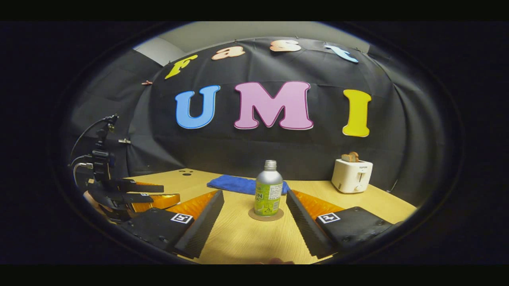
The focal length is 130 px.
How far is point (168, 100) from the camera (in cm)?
63.8
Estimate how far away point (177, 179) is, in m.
0.563
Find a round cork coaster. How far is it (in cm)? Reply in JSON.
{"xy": [267, 218], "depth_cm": 28.2}
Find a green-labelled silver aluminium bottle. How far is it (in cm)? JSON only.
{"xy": [269, 193], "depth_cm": 28.3}
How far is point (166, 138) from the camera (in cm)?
66.1
